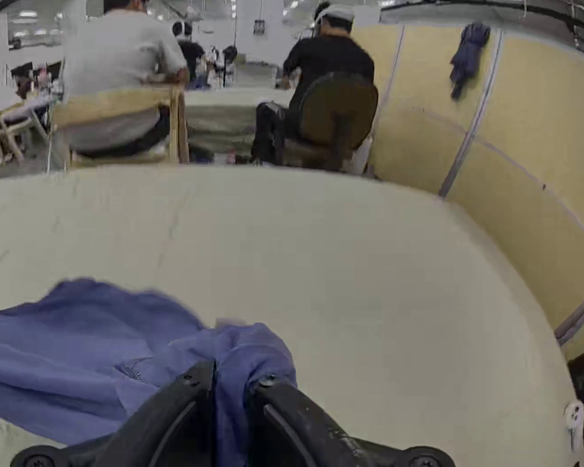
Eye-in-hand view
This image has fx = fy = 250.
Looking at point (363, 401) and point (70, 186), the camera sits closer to point (363, 401).
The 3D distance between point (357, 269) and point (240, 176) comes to 40.5 cm.
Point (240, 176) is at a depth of 67.4 cm.
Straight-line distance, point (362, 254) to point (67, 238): 59.6 cm.
